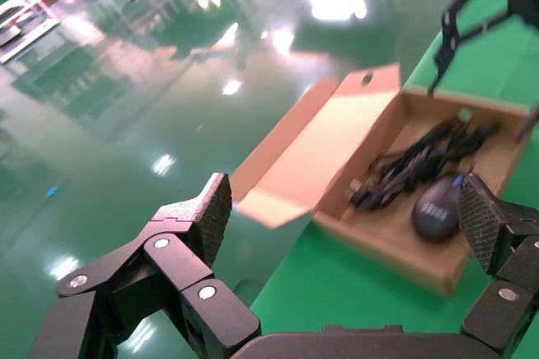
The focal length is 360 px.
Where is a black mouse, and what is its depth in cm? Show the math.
Location: (434, 213)
Opposite edges: (432, 240), (440, 178)
Size in the image = sqrt((440 - 432)^2 + (240 - 178)^2) = 63 px
Actual size ≈ 7.7 cm
Distance from the camera = focal length * actual size / size in the image = 360 * 7.7 / 63 = 44.0 cm
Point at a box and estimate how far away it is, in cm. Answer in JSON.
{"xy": [354, 119], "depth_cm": 56.7}
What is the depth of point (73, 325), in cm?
7.7
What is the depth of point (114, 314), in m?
0.096
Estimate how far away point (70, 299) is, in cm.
8.5
